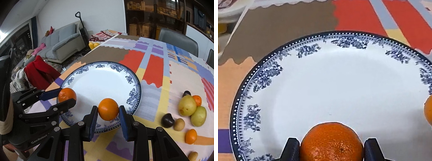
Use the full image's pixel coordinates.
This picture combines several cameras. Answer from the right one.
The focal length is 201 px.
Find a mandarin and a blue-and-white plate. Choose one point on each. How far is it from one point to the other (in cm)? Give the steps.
Mandarin: at (331, 153), depth ~ 10.4 cm
Blue-and-white plate: at (256, 79), depth ~ 20.0 cm
Difference in the image plane ~ 9.1 cm
Depth difference = 20.0 - 10.4 = 9.6 cm
Total distance = sqrt(difference in the image plane**2 + depth difference**2) = sqrt(9.1**2 + 9.6**2) = 13.2 cm
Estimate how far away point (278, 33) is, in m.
0.281
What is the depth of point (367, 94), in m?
0.196
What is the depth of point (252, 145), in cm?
15.2
